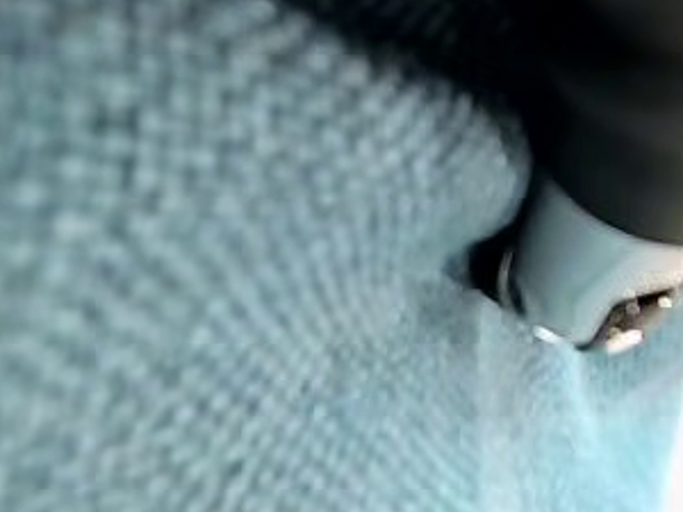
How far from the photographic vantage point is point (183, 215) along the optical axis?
70 millimetres

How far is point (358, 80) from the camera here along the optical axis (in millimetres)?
74

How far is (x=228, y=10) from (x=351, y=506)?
0.200 ft

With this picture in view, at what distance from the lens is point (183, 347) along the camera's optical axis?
0.245ft

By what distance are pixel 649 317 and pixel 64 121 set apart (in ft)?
0.222

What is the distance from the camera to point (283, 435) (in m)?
0.085

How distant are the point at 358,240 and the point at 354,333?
12 mm

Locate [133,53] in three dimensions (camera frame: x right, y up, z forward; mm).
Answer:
(-19, 18, 64)

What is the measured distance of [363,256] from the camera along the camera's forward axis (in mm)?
83

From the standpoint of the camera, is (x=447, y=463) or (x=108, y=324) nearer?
(x=108, y=324)

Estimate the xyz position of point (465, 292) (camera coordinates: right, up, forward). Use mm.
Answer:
(17, -5, 93)

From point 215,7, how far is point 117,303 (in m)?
0.030

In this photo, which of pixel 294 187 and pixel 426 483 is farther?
pixel 426 483

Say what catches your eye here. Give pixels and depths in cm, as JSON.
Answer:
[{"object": "blue weave", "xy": [3, 296], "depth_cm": 6.3}]

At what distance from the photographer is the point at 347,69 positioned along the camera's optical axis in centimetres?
7.3

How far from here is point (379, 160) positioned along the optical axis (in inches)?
3.05

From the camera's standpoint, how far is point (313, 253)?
8.0cm
